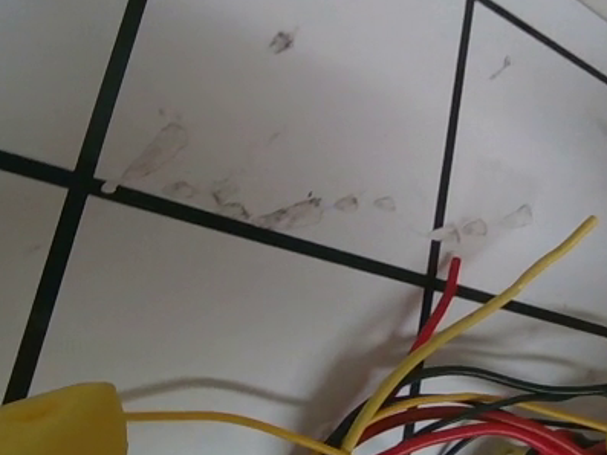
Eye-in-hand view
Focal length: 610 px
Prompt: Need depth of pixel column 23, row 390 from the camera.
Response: About 12.5 cm.

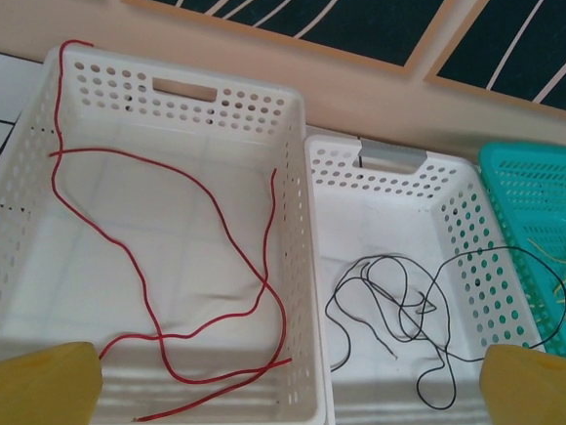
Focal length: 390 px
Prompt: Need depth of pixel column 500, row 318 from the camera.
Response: About 37.4 cm.

